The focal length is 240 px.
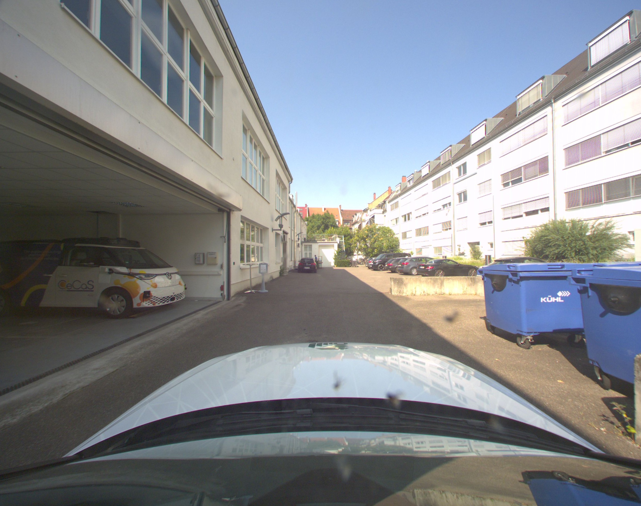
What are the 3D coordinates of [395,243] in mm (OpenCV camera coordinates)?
(12233, -1325, 41753)

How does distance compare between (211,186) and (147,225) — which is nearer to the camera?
(211,186)

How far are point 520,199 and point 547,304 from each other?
2156 centimetres

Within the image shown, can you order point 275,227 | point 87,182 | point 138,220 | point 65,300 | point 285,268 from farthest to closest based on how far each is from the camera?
point 285,268, point 275,227, point 138,220, point 65,300, point 87,182

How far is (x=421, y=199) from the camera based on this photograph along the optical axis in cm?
3676

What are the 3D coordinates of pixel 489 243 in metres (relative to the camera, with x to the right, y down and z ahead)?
(16.14, -0.81, 23.54)

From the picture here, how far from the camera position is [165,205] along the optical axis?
7489 millimetres

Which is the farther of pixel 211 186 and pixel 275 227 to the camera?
pixel 275 227

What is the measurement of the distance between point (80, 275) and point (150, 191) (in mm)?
2651

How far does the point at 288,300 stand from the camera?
803 centimetres

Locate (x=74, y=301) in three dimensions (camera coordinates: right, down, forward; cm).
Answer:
(-616, 121, 589)

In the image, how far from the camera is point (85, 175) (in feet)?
15.5

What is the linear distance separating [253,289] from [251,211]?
11.8ft

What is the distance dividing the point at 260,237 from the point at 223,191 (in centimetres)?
733

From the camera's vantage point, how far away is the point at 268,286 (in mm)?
11271

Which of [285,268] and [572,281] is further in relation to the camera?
[285,268]

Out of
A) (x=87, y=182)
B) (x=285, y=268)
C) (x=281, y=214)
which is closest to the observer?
(x=87, y=182)

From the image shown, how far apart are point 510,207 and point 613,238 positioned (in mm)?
10017

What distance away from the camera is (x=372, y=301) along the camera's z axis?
7.77 meters

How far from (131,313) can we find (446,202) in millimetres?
32858

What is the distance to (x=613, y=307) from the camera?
2.37 m

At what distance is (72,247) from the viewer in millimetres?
6258

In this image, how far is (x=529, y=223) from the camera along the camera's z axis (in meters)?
19.6
